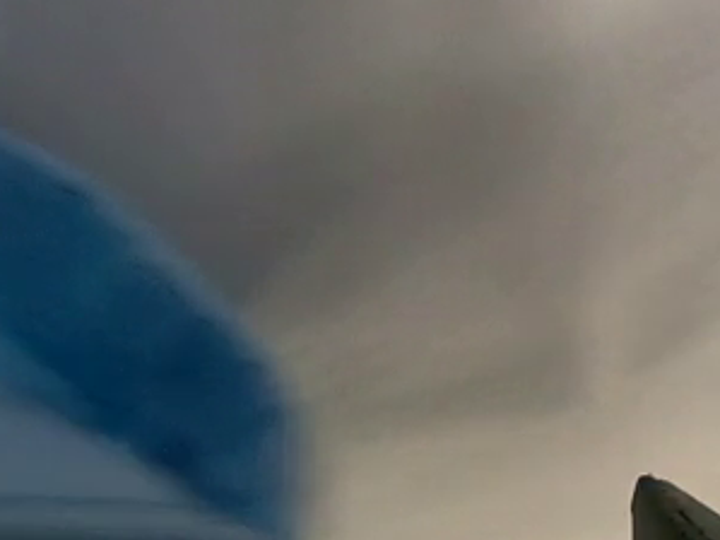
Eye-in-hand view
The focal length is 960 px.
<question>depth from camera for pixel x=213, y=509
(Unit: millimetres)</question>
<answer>about 172 mm</answer>
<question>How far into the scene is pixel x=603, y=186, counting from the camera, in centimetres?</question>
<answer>about 14 cm</answer>
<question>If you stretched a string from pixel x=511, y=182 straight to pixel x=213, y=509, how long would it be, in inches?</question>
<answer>about 3 in</answer>
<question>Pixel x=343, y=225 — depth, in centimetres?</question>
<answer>about 14 cm</answer>
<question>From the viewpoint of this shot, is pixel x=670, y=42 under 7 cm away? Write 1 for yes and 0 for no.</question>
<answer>0</answer>
